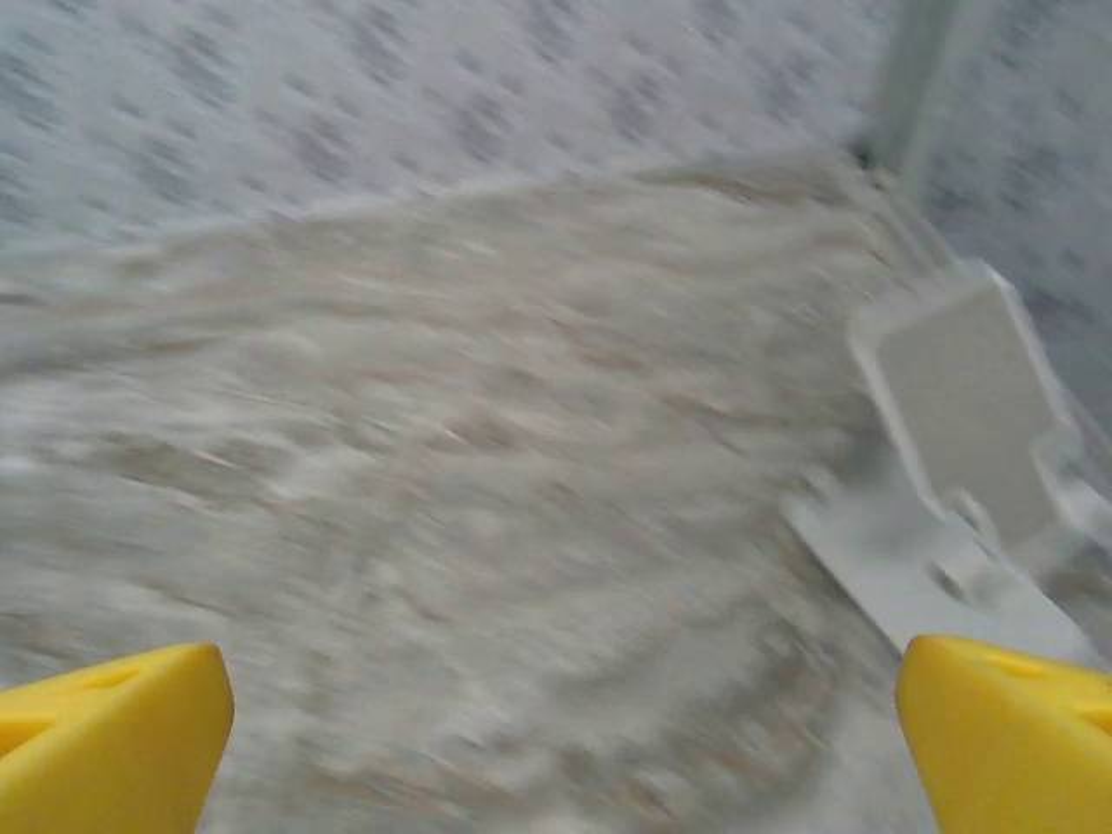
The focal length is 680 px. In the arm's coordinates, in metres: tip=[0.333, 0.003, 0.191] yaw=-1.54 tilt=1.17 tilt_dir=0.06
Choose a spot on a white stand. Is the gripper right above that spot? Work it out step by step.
White stand: pixel (965, 452)
Going straight down, the gripper lands: below the image
Gap right in the image ≈ 0.128 m
Gap up in the image ≈ 0.105 m
Image right, in the arm's axes = (cos(yaw), sin(yaw)) = (cos(-1.54), sin(-1.54)) = (0.031, -1.000)
Image up, in the arm's axes = (-sin(yaw), cos(yaw)) = (1.000, 0.031)
Move = gap right × image right + gap up × image up = 0.128 × (0.031, -1.000) + 0.105 × (1.000, 0.031) = (0.109, -0.125) m
New position = tip + move = (0.333, 0.003) + (0.109, -0.125) = (0.442, -0.122) m
Length of the move = √(0.109² + (-0.125)²) = 0.166 m
Lined up (within 0.02 m)? 0.166 ≥ 0.02, so no
